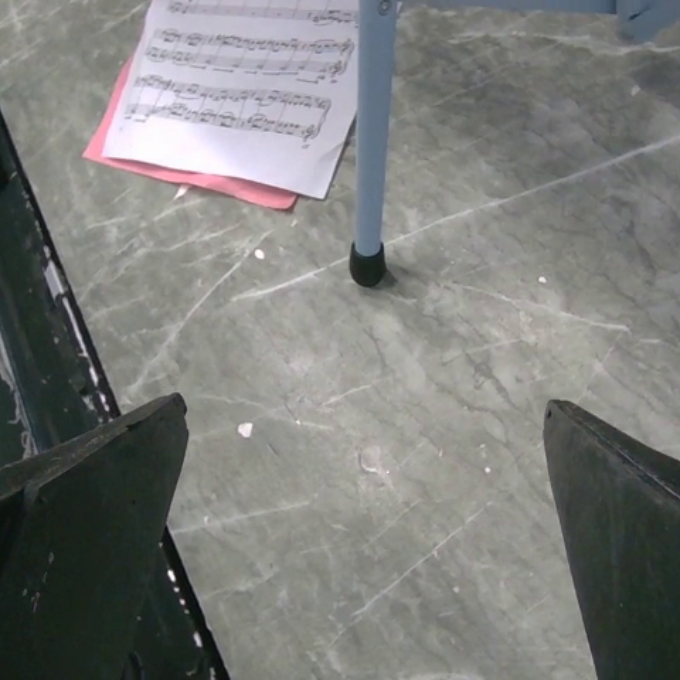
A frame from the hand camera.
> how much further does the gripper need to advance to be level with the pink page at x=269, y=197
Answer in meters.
0.232 meters
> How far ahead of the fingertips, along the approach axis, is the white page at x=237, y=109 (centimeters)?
29.5 centimeters
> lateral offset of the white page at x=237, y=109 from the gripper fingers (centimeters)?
9.3 centimeters left
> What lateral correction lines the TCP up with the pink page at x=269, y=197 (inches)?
2.6 inches left
